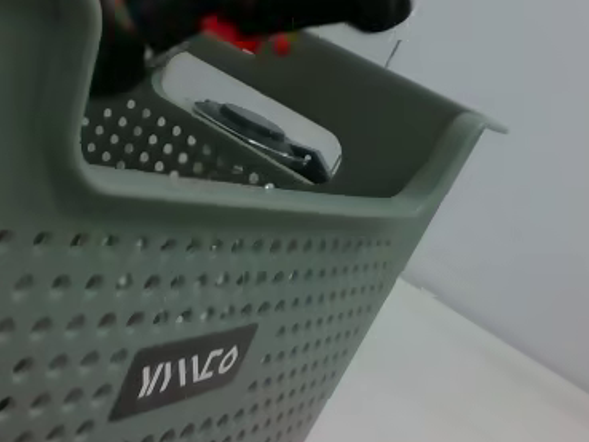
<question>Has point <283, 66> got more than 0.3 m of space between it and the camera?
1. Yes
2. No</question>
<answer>1.</answer>
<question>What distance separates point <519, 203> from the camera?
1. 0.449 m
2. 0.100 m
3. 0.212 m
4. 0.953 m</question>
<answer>4.</answer>
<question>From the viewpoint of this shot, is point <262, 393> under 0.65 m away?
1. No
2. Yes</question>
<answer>2.</answer>
